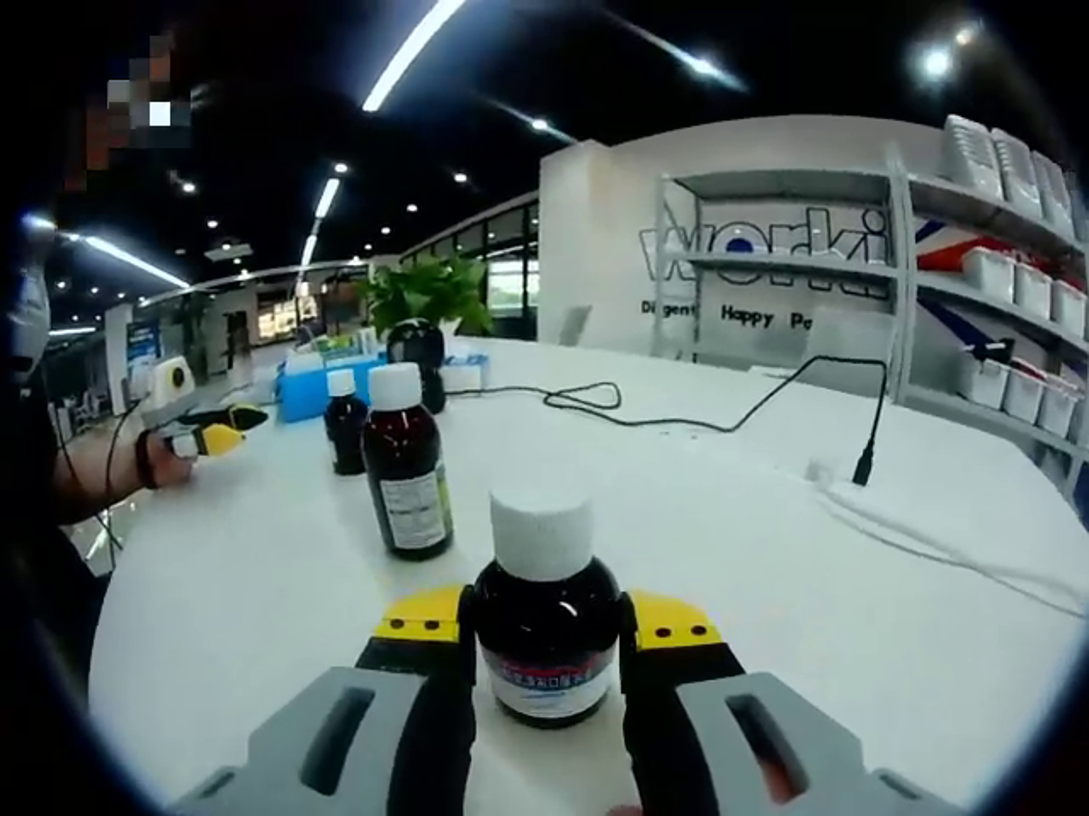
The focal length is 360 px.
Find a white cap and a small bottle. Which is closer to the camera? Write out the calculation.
White cap: at (541, 522), depth ≈ 8.4 cm
Small bottle: at (346, 415), depth ≈ 29.6 cm
Compare the depths: 8.4 < 29.6
Closer to the camera: white cap
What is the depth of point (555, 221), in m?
2.923
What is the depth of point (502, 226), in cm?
424.5
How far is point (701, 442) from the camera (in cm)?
39.5
